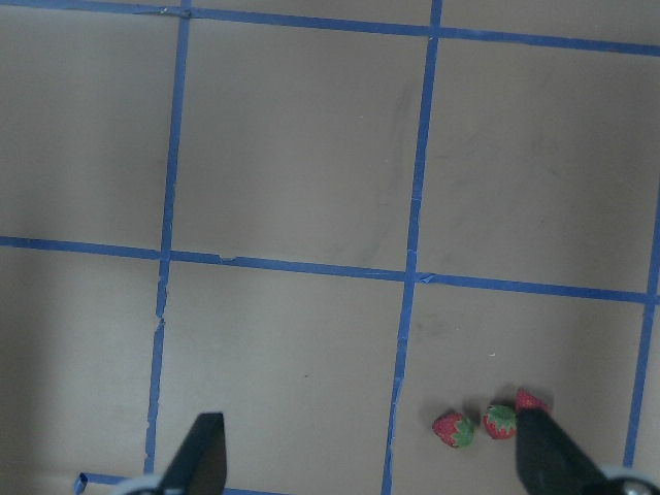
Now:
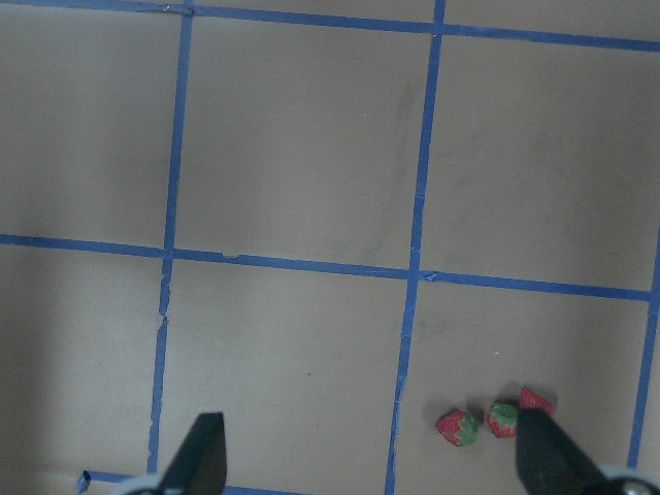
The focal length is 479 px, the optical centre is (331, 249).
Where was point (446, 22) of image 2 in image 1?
[442, 25]
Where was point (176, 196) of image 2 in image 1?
[174, 198]
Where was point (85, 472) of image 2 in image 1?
[81, 474]
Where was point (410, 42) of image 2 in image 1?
[407, 45]
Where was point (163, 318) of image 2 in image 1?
[160, 320]
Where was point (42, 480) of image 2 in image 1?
[39, 482]
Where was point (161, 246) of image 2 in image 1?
[158, 248]
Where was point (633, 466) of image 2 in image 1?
[629, 467]
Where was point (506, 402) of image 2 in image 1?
[502, 404]
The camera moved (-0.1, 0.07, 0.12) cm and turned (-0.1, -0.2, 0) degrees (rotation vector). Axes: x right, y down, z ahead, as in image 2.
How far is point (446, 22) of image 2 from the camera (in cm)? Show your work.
Same point in image 1: (442, 25)
Lens distortion: small
With the camera's turn undone = (442, 25) rotated by (0.1, 0.2, 0) degrees = (444, 24)
Parallax in x = 444 − 446 = -2 px, too small to triangulate
Estimated depth ≈ 45.2 cm
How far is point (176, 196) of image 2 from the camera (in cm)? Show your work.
Same point in image 1: (174, 198)
Lens distortion: small
With the camera's turn undone = (174, 198) rotated by (0.1, 0.2, 0) degrees = (176, 197)
Parallax in y = 197 − 196 = 1 px, too small to triangulate
Estimated depth ≈ 47.1 cm
